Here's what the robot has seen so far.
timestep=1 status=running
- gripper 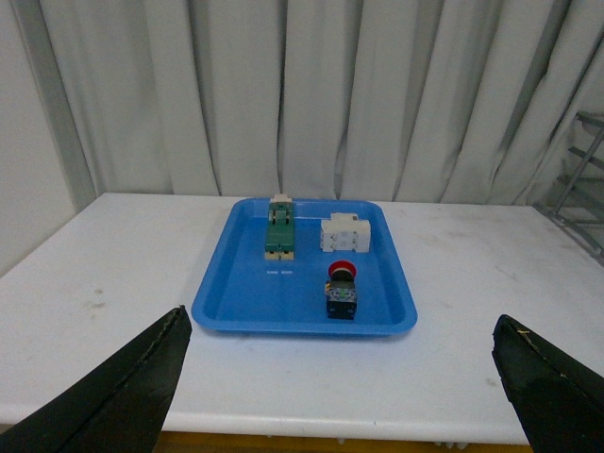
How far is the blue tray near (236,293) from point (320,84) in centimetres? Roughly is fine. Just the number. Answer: 37
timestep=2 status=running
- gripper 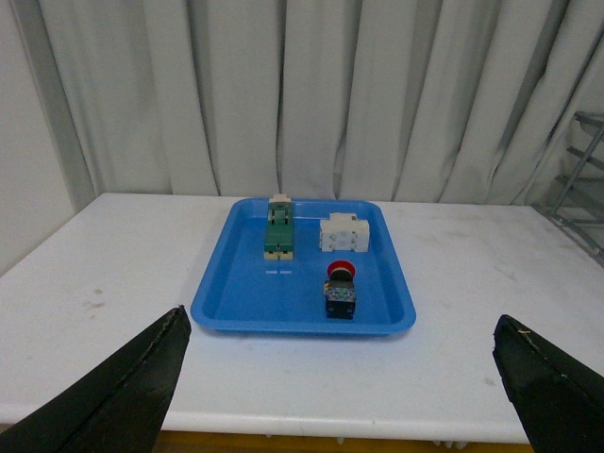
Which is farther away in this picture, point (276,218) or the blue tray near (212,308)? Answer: point (276,218)
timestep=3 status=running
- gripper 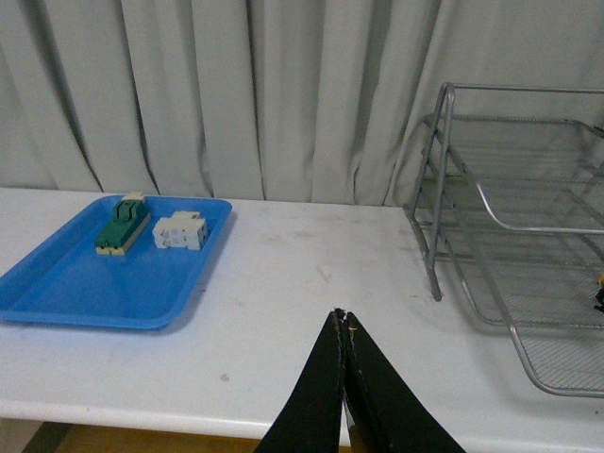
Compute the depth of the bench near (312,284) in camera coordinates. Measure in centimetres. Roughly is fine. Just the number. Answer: 54
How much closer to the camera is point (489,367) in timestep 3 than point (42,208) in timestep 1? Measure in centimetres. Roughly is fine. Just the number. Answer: 20
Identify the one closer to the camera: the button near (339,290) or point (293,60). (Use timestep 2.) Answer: button near (339,290)
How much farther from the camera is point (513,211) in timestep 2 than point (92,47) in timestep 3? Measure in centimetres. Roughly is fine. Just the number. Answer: 12
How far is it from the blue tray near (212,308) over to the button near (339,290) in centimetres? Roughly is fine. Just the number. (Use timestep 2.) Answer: 16
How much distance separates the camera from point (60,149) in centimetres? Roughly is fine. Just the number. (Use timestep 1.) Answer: 65
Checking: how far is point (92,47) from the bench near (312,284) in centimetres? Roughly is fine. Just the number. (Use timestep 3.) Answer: 52
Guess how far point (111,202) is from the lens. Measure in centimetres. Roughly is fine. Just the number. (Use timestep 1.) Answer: 74
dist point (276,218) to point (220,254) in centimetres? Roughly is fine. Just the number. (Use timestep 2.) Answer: 12
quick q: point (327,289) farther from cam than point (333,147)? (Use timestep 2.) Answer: no
